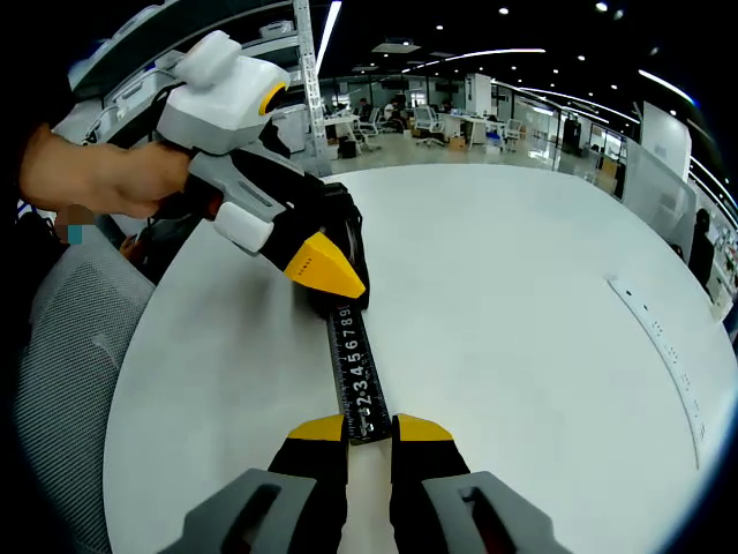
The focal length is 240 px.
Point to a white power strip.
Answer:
[669, 352]

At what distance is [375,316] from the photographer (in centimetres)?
18.7

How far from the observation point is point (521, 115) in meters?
3.440

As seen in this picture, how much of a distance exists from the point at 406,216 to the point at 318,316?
0.184m

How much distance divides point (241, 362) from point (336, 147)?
4.117 metres

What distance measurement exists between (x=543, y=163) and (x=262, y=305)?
16.868 feet

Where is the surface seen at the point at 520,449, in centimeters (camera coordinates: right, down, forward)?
(8.9, 9.2, 10.4)

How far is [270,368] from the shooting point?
158mm

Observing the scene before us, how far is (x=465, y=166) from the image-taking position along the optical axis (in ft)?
1.615

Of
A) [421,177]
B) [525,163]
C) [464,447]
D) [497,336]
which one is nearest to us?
[464,447]

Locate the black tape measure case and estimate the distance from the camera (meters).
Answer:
(343, 237), 0.160 meters

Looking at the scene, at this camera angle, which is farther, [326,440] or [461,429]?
[461,429]

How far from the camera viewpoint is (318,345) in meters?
0.171

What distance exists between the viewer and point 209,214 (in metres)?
0.121

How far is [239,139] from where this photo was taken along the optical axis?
12.2 cm

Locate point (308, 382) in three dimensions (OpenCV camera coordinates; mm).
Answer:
(-41, 58, 150)

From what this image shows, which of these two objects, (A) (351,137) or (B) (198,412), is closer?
(B) (198,412)

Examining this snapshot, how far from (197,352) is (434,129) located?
5257 millimetres

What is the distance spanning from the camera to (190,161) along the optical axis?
105mm
